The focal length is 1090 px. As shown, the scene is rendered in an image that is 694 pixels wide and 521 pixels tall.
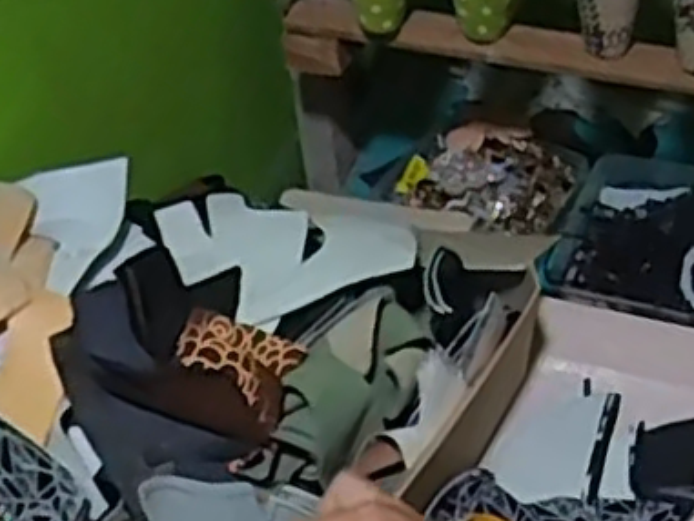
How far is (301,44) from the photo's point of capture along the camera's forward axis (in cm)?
92.3

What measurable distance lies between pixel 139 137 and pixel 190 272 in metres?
0.481

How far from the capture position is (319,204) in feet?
2.877

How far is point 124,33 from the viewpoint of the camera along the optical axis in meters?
1.045

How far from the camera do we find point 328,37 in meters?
0.906

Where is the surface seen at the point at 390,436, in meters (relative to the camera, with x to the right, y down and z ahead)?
(0.024, 0.096, 0.599)

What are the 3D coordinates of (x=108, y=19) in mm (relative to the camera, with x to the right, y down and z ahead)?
(-217, -222, 1030)

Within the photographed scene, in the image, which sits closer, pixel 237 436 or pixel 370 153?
pixel 237 436

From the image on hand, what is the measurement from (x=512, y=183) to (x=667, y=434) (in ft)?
1.181

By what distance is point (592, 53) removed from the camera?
0.829m

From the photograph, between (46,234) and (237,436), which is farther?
(46,234)

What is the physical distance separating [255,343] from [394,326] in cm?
7.9

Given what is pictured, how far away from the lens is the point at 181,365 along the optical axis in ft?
1.946

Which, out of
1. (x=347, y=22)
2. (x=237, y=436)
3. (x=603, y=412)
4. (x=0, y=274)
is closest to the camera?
(x=237, y=436)

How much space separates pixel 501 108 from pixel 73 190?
0.640 meters

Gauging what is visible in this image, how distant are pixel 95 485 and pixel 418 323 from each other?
7.57 inches

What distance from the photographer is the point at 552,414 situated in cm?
72.9

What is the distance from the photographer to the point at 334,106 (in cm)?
108.3

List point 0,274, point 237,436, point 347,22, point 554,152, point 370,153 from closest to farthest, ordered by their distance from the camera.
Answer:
point 237,436 < point 0,274 < point 347,22 < point 554,152 < point 370,153

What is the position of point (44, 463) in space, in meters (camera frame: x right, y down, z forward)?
(-0.154, 0.105, 0.586)

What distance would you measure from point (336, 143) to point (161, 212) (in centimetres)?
40.8

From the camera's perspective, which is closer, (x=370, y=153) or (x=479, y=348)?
(x=479, y=348)

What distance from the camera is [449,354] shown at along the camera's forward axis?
62.8 centimetres
